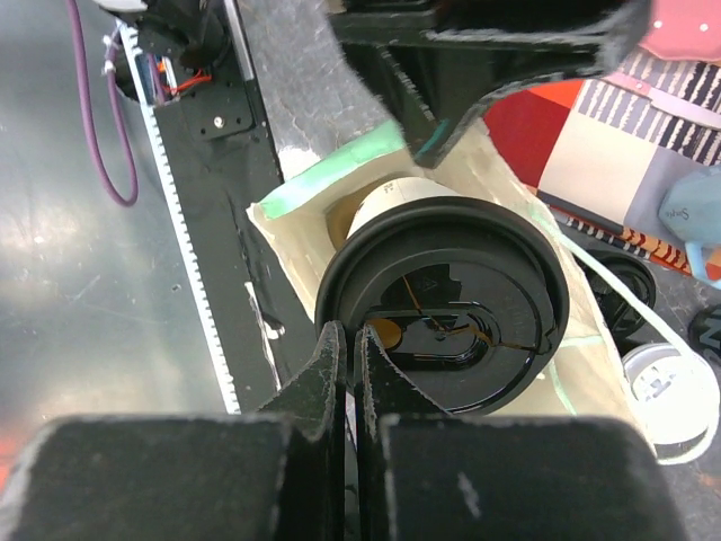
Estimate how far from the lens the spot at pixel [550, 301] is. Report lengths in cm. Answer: 14.9 cm
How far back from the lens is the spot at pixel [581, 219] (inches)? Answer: 18.0 in
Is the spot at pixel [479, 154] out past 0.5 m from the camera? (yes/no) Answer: no
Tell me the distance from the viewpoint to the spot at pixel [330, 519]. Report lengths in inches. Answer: 2.5 in
